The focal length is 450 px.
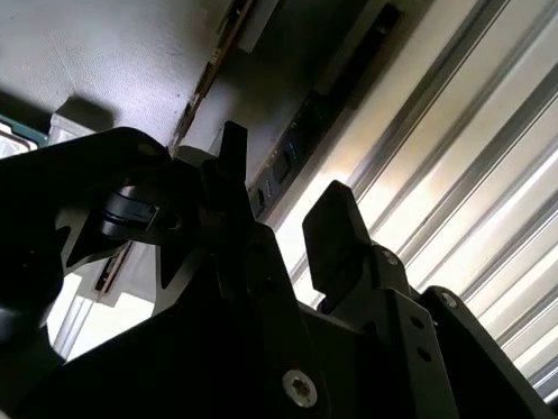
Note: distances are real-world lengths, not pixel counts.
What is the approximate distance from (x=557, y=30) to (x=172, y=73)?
0.132 m

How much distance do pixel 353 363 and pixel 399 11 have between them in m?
0.093

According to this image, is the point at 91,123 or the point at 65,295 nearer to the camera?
the point at 91,123

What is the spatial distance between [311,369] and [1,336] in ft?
0.147

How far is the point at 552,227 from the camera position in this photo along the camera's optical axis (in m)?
0.197

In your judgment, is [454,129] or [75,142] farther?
[454,129]

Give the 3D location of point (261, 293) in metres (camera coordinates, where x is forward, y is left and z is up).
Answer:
(0.078, 0.003, -0.015)

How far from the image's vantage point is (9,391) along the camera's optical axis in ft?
0.190

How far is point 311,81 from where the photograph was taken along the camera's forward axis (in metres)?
0.151

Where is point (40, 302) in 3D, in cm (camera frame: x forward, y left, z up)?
(6.4, 3.5, -1.4)

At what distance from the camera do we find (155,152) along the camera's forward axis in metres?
0.107

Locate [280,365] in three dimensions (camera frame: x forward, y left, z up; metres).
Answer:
(0.065, 0.000, -0.022)

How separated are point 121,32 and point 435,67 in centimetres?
10.7

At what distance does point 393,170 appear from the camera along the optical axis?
177 millimetres

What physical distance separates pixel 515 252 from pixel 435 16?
115mm

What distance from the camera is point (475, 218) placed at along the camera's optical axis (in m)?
0.192

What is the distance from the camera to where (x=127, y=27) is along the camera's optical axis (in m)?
0.137

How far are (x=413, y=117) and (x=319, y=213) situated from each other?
0.054 meters

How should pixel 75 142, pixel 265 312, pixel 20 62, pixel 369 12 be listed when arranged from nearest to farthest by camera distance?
pixel 265 312 < pixel 75 142 < pixel 369 12 < pixel 20 62

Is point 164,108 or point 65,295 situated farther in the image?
point 65,295

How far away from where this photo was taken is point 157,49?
0.141 metres

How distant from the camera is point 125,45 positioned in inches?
5.49

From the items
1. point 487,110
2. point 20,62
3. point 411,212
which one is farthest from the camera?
point 411,212
